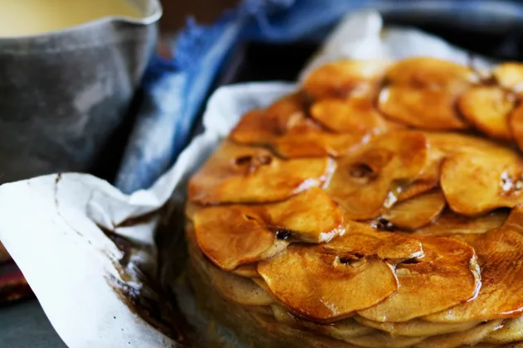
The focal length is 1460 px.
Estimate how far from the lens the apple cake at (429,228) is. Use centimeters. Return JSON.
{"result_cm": 58.7}

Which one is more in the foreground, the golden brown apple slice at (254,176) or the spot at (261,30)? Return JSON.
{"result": "golden brown apple slice at (254,176)"}

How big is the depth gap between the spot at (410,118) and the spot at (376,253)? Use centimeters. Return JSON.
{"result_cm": 8.6}

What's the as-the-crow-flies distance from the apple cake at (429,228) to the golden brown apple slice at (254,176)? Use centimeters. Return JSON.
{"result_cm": 8.1}

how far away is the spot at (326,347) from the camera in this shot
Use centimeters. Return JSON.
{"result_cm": 55.8}

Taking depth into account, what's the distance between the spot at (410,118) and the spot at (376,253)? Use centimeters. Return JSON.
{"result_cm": 10.4}

